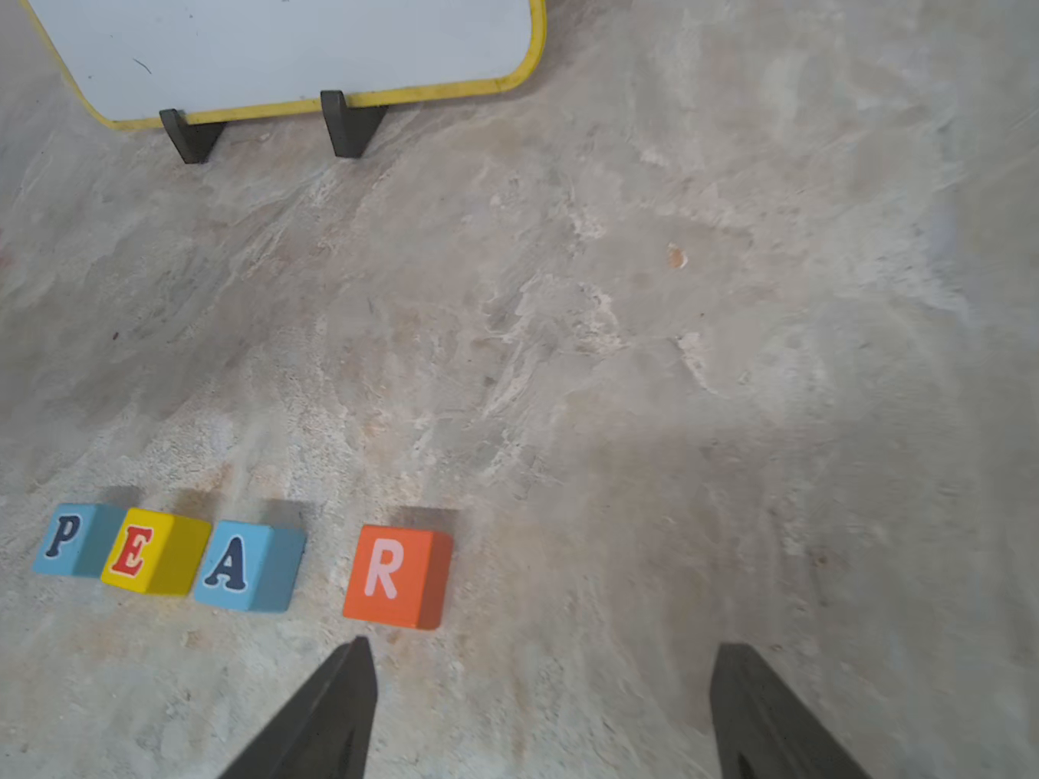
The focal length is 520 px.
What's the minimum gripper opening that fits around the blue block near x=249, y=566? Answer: Roughly 3.5 cm
